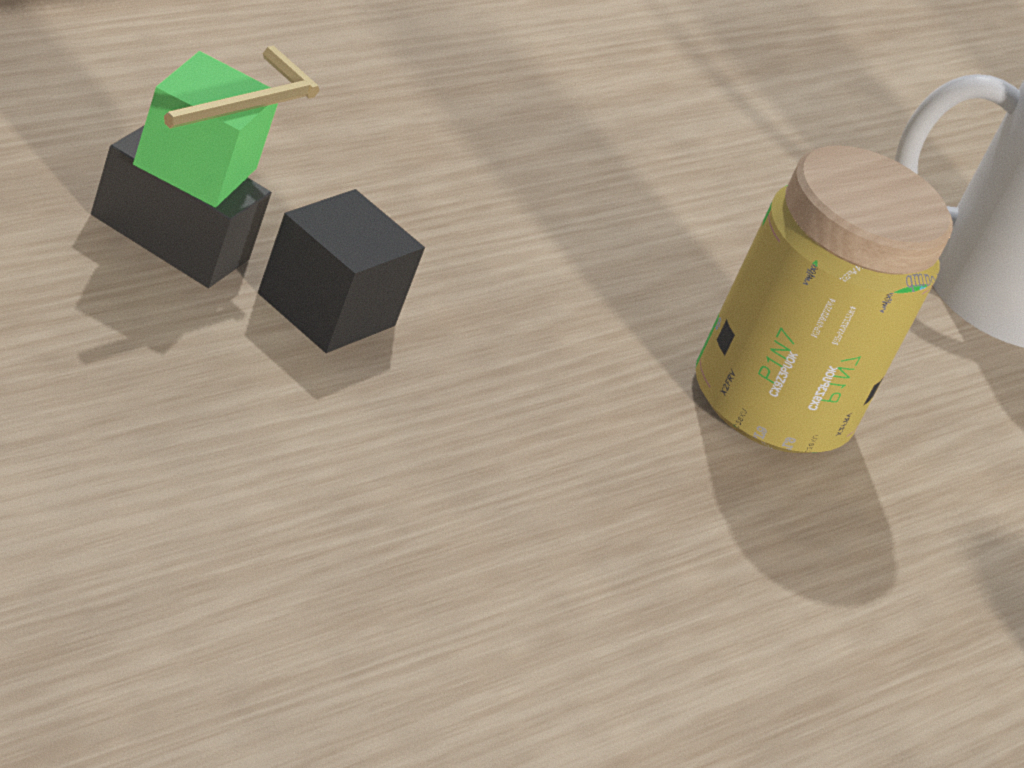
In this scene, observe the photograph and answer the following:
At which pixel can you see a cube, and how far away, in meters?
[340,270], 0.949 meters

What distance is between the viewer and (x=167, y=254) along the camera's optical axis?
3.199ft

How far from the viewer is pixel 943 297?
3.730 ft

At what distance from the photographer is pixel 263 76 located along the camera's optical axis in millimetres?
1098

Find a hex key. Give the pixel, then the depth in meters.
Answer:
[252, 98], 0.945 meters

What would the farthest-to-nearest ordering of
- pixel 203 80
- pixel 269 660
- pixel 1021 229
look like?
pixel 1021 229 → pixel 203 80 → pixel 269 660

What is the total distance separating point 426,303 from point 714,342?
0.365 feet

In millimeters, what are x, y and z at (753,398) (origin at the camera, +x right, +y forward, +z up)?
(91, 996, -5)

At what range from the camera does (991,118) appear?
1283mm

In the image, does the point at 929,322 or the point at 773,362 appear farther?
the point at 929,322

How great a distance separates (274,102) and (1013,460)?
33.3cm

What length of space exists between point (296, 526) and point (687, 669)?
141 millimetres

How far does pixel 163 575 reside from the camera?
0.849 metres

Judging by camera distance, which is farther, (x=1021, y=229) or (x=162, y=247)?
(x=1021, y=229)

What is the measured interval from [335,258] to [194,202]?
0.057 m

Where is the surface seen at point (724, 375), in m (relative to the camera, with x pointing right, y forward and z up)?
(0.081, 1.002, 0.003)

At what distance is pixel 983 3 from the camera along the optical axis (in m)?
1.381

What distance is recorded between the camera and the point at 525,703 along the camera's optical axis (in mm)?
858

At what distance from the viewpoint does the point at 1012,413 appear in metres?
1.086
